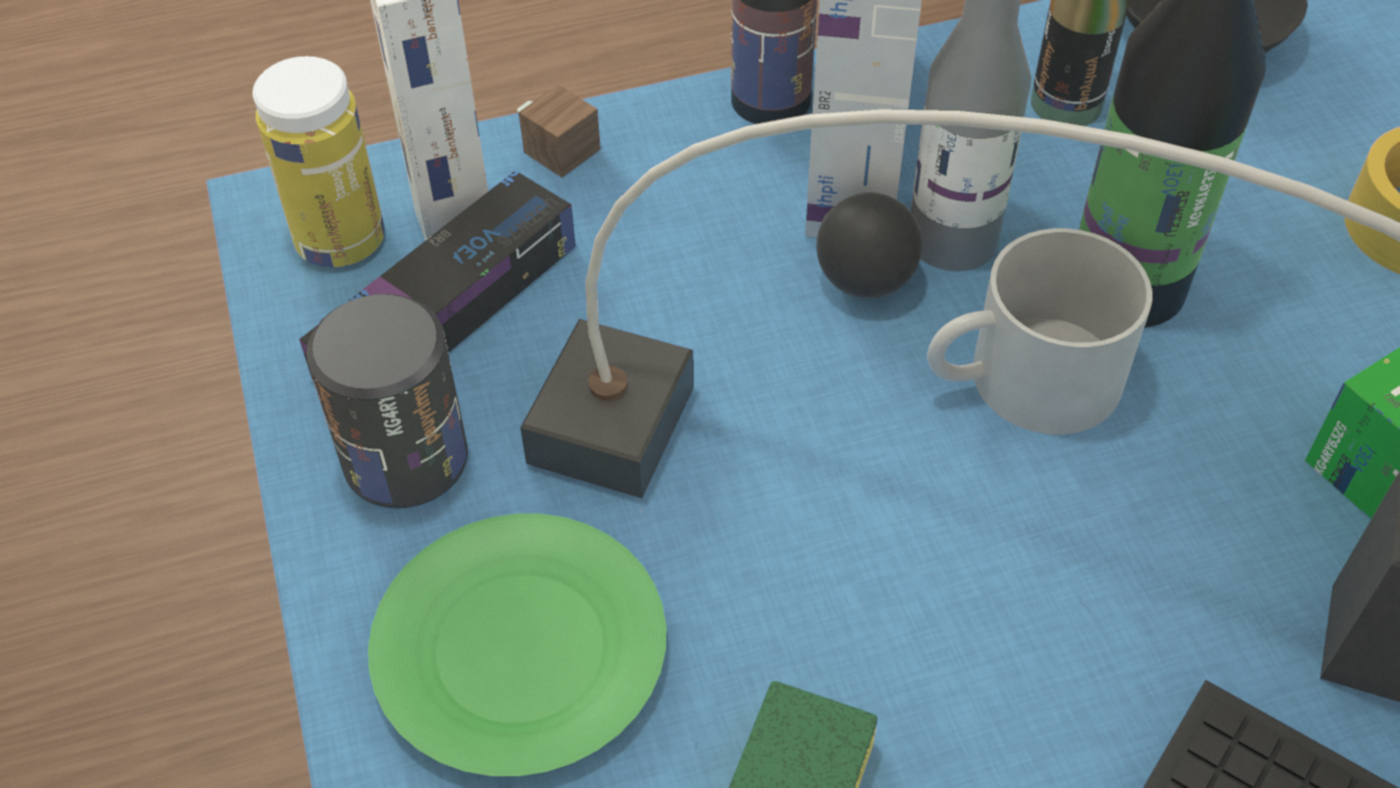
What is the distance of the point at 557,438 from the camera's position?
2.937 feet

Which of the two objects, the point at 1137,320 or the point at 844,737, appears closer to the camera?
the point at 844,737

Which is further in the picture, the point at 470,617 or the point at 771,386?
the point at 771,386

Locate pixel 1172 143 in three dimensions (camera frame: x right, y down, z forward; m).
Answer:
(0.261, -0.139, 0.872)

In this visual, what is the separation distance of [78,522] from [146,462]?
106 millimetres

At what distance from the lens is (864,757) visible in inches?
30.79

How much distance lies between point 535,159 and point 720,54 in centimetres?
133.7

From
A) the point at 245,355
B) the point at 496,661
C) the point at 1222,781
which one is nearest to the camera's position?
the point at 1222,781

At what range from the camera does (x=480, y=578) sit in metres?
0.875

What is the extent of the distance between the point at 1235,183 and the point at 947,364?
0.287 metres

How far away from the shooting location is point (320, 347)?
0.844 metres

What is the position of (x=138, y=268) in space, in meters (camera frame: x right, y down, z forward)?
(-0.752, -0.168, 2.110)

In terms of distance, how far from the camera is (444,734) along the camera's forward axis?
81.1 centimetres

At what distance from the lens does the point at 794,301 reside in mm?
1008

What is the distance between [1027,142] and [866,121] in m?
0.412

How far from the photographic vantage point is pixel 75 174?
7.293ft

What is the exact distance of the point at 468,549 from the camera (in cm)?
88.0
